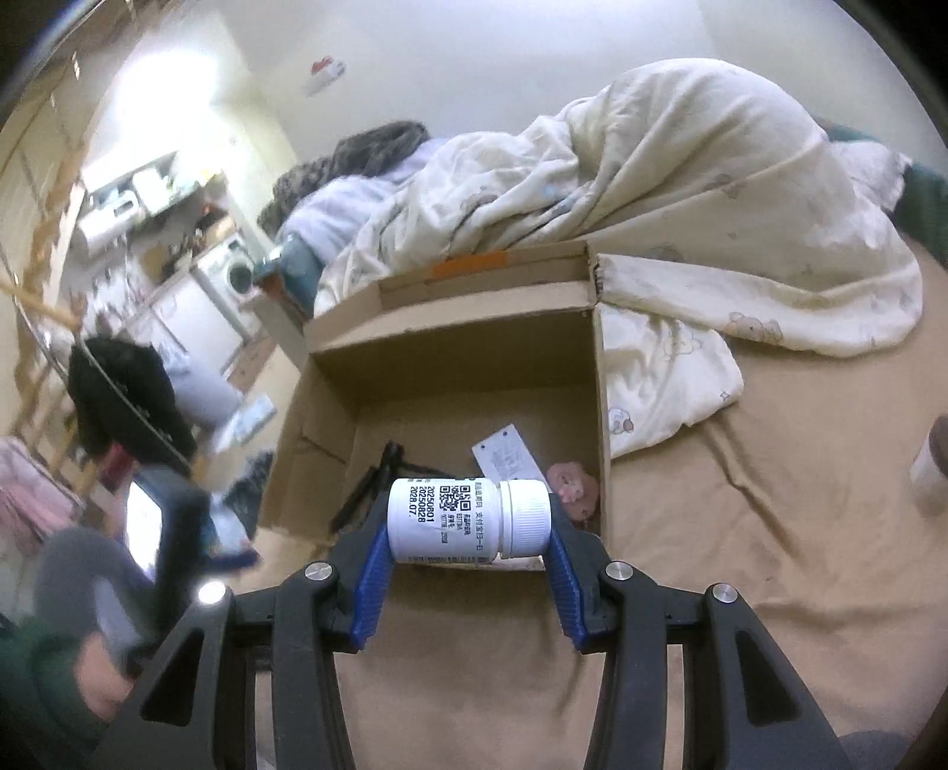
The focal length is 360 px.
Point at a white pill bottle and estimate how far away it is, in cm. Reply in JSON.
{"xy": [439, 519], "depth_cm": 9.9}
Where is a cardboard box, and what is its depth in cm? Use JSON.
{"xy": [436, 356], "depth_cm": 33.7}
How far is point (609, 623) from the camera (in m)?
0.063
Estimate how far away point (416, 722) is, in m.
0.202
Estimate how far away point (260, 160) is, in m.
2.461
